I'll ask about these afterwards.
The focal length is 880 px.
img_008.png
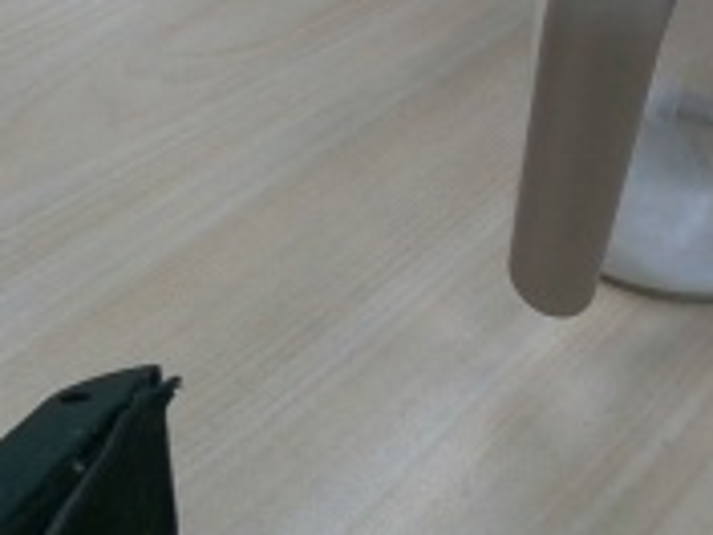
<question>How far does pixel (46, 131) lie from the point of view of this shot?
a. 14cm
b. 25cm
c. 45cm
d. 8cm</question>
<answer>b. 25cm</answer>
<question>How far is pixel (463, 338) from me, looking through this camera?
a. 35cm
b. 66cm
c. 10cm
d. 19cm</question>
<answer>d. 19cm</answer>
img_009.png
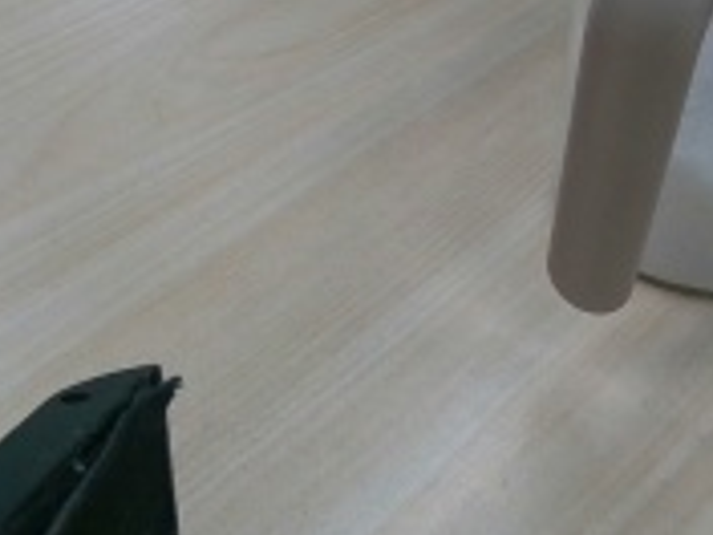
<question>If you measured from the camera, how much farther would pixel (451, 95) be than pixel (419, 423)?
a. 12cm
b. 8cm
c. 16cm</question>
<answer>b. 8cm</answer>
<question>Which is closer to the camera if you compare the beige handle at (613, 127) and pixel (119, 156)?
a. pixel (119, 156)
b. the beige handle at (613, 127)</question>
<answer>b. the beige handle at (613, 127)</answer>
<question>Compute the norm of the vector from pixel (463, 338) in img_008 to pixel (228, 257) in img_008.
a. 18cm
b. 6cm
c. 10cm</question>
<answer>b. 6cm</answer>
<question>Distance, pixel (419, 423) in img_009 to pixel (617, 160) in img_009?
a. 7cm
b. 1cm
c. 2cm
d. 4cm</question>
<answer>a. 7cm</answer>
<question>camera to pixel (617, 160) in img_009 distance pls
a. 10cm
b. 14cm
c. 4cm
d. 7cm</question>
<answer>b. 14cm</answer>
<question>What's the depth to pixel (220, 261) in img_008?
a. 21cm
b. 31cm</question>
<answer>a. 21cm</answer>
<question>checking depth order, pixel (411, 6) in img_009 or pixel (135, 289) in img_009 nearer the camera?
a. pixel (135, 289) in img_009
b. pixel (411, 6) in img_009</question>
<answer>a. pixel (135, 289) in img_009</answer>
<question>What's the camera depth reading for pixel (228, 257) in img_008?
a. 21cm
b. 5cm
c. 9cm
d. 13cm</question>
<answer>a. 21cm</answer>
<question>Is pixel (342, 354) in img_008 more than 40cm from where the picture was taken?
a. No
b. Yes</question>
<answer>a. No</answer>
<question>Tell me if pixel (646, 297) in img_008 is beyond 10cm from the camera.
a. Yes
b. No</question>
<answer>a. Yes</answer>
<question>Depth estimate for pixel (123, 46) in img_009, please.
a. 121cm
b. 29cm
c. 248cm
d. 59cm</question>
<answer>b. 29cm</answer>
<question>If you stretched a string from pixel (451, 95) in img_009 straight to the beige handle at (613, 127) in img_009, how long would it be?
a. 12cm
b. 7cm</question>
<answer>a. 12cm</answer>
